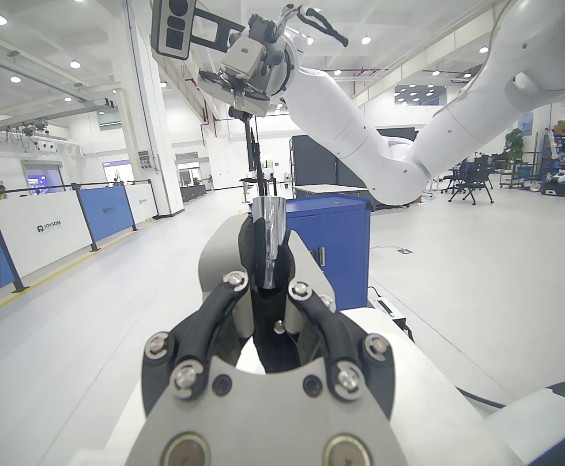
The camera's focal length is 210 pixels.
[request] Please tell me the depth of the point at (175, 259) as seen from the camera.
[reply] 2.81 meters
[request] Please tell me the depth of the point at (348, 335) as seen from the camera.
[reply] 0.07 meters
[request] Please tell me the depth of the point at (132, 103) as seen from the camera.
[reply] 4.36 meters
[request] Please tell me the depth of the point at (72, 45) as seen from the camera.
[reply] 3.77 meters
